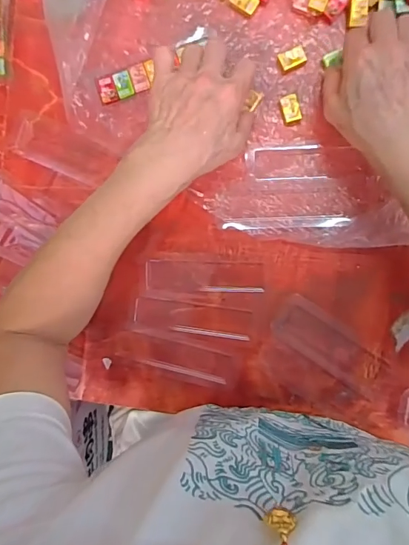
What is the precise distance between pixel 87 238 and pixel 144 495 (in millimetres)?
195

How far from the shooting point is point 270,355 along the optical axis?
438 millimetres

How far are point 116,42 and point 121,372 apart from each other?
347mm

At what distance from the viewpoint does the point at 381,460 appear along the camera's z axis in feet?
1.005

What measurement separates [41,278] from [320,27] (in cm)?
35.8

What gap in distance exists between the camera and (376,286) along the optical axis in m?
0.430

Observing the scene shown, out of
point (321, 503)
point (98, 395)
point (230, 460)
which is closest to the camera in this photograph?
point (321, 503)

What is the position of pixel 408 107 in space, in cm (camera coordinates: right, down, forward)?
(16.7, -13.5, 34.2)

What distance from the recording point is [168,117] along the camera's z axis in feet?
1.142

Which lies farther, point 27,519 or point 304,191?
point 304,191

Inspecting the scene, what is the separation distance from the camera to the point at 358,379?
0.438 meters

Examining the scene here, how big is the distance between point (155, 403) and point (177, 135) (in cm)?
28.3

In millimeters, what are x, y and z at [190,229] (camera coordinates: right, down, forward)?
(-15, -45, 437)

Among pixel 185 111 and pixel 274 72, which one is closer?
pixel 185 111

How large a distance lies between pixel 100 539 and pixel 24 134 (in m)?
0.386

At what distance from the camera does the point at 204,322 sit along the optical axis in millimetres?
445

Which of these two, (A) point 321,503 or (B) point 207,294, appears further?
(B) point 207,294

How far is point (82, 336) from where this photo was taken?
17.97 inches

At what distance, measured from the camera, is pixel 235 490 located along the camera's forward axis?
0.275 metres

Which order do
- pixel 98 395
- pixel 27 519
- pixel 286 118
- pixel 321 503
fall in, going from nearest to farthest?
pixel 27 519 → pixel 321 503 → pixel 286 118 → pixel 98 395

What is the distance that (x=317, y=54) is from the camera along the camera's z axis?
416 mm

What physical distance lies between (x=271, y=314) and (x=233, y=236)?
0.297 feet

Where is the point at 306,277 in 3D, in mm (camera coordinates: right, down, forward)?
(106, 5, 433)
